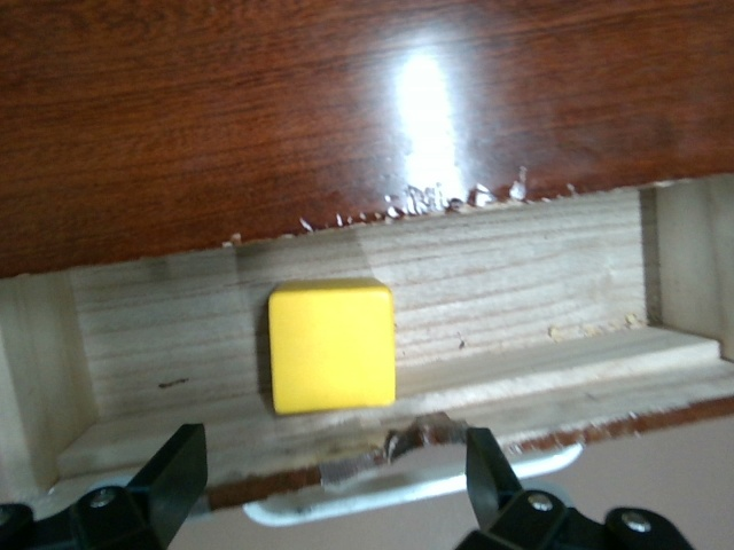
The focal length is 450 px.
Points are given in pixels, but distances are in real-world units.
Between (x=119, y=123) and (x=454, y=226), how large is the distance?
0.499 ft

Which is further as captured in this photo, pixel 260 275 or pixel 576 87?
pixel 260 275

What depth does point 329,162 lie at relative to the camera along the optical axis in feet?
0.434

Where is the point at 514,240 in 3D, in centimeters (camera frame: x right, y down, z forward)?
(7.4, -1.9, 22.9)

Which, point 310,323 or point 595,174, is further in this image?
point 310,323

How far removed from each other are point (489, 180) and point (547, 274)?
0.373ft

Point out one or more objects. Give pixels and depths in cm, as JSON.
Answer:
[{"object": "block", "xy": [333, 346], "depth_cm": 17.4}, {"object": "handle", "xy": [424, 490], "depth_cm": 20.4}]

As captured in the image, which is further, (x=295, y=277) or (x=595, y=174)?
(x=295, y=277)

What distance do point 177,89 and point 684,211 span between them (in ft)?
0.765

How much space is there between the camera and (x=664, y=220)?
9.14 inches

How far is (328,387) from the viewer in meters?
0.175

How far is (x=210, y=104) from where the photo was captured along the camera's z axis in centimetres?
12.7

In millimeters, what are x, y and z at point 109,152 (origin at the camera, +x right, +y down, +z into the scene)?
(-74, -35, 125)

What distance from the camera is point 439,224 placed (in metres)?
0.223

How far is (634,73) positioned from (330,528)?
10.86 inches

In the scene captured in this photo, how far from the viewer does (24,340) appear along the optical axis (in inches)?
6.71

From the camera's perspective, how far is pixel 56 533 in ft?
0.330

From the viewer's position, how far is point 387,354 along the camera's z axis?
17.6 centimetres
